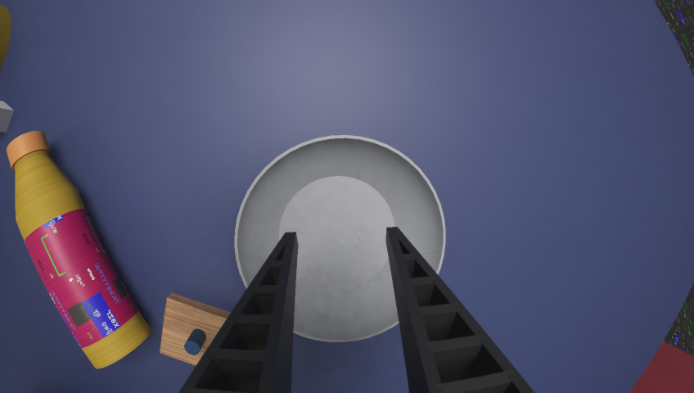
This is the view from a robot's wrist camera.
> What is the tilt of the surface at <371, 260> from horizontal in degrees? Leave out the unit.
0
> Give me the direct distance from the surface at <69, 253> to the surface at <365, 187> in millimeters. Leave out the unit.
175
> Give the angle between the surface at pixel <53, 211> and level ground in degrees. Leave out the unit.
48
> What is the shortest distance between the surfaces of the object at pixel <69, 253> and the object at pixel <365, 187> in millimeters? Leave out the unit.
76
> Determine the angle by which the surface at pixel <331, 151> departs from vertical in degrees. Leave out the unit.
35
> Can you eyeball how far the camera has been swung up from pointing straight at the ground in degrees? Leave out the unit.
9
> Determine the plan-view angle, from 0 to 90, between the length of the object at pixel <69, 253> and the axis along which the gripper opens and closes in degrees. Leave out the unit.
66
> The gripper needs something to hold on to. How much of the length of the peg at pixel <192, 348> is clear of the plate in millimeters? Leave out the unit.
16
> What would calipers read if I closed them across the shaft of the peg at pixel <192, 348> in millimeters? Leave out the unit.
10
